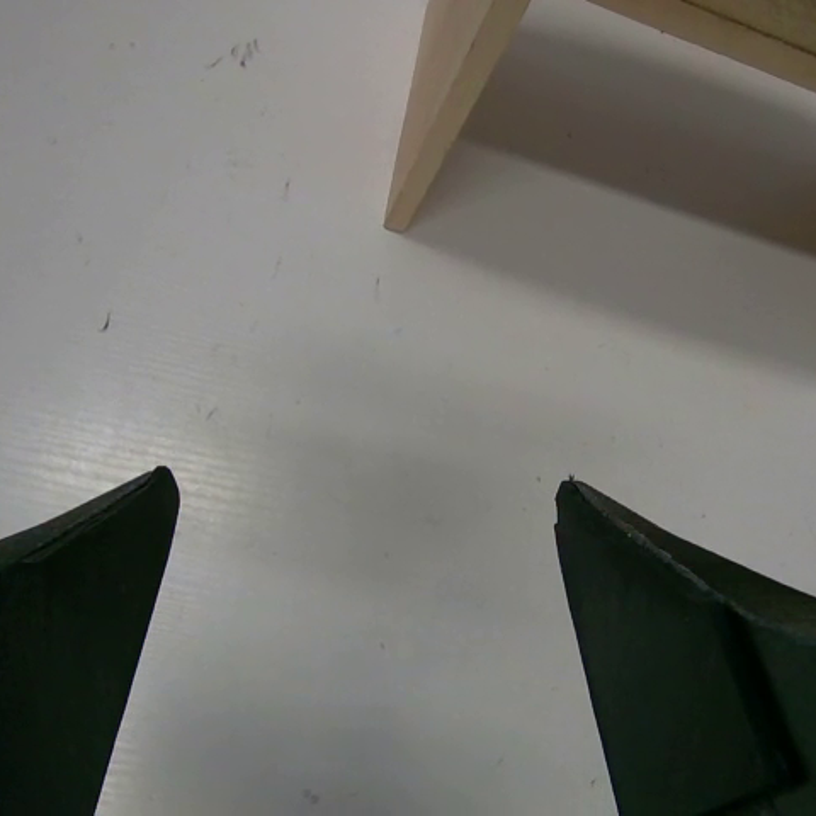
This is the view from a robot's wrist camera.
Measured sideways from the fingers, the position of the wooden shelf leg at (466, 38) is 3.8 cm right.
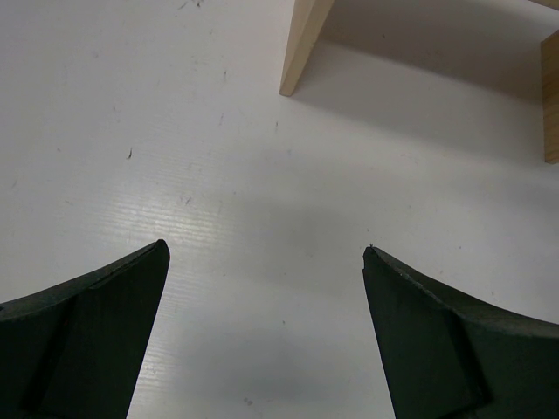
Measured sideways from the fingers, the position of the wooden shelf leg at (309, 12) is 2.9 cm right.
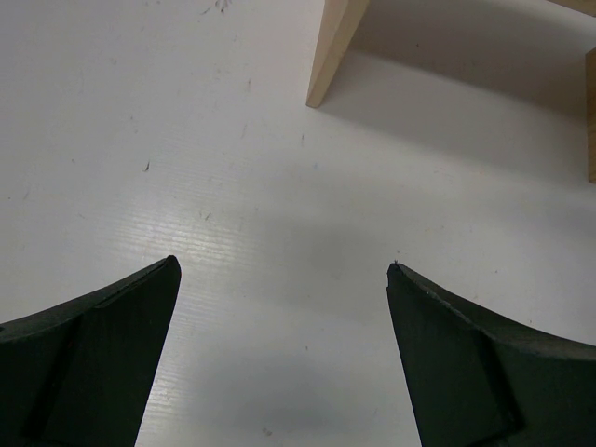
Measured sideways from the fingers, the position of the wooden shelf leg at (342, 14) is 3.9 cm right.
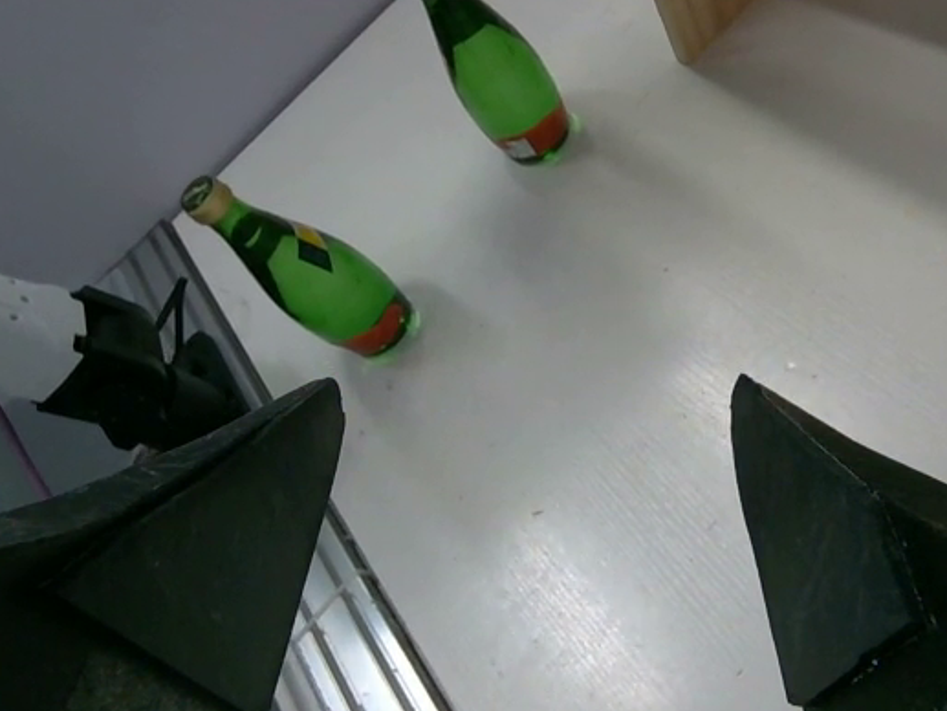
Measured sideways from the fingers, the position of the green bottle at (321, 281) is 15.6 cm left.
